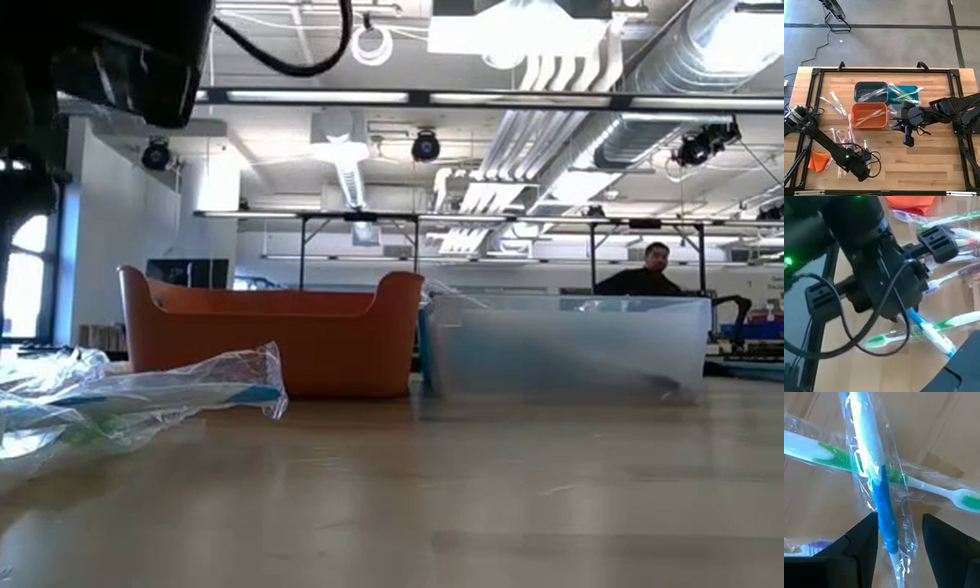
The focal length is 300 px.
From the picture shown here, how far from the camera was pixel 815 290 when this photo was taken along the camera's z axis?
0.375 m

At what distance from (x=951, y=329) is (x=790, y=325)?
4.500 ft

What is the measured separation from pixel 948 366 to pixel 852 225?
237 millimetres

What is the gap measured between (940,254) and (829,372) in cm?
23.0

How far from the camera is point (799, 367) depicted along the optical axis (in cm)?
46.0

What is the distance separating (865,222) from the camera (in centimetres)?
29.5

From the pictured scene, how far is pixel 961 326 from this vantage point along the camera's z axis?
1.334 feet

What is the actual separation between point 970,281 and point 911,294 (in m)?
0.160

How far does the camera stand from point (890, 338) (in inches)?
17.21

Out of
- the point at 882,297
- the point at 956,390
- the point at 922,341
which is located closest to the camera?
the point at 956,390

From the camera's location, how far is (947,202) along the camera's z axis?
524mm

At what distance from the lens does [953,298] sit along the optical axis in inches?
16.97

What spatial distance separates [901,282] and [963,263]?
18.2 centimetres

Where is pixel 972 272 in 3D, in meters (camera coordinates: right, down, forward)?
(0.132, -0.032, 0.433)

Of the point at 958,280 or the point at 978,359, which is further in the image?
the point at 958,280

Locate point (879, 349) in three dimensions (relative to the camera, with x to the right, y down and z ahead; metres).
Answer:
(-0.001, 0.077, 0.440)

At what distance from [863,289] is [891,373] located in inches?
5.43

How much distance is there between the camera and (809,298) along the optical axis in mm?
371

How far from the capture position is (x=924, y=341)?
41.8cm

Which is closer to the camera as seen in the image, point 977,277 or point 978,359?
point 978,359

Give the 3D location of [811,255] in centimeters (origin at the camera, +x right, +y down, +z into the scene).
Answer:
(-5.7, -3.3, 28.3)

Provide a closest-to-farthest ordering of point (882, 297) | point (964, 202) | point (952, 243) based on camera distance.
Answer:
1. point (882, 297)
2. point (952, 243)
3. point (964, 202)

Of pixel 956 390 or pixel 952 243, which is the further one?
pixel 952 243
